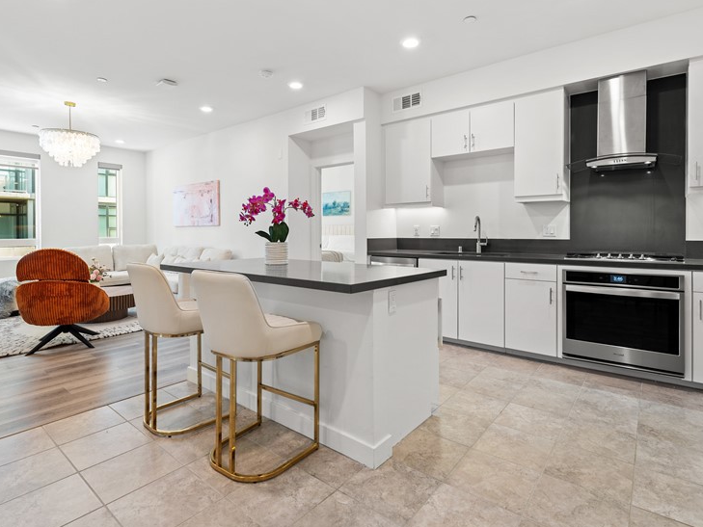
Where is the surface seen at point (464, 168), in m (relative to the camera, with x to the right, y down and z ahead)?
(1.27, -1.09, 4.59)

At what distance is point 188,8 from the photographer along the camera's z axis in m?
3.00

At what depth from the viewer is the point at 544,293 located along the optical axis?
11.6 ft

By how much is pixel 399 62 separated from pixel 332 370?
3.16 meters

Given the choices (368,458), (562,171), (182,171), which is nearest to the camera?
(368,458)

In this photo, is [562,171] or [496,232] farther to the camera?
[496,232]

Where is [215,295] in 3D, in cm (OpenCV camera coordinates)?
(-62, 14, 188)

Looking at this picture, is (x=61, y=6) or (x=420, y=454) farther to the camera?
(x=61, y=6)

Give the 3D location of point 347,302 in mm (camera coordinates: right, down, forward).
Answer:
(-21, 192, 2125)

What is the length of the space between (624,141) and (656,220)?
2.41 feet

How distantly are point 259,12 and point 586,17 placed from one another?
8.38ft

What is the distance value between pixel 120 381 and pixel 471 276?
3108 millimetres

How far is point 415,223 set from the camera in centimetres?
502

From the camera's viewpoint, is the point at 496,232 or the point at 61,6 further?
the point at 496,232

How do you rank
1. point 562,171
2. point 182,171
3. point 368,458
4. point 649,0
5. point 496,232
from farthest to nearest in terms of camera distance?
point 182,171 > point 496,232 > point 562,171 > point 649,0 > point 368,458

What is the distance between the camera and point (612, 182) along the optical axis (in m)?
3.68

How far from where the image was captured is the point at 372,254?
467 centimetres

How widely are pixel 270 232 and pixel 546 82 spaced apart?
2.89m

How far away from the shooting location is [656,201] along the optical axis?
11.5ft

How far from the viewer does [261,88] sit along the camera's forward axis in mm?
4724

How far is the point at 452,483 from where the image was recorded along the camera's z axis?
197 cm

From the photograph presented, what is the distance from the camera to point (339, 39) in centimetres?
351

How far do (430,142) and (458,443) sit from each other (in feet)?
10.5
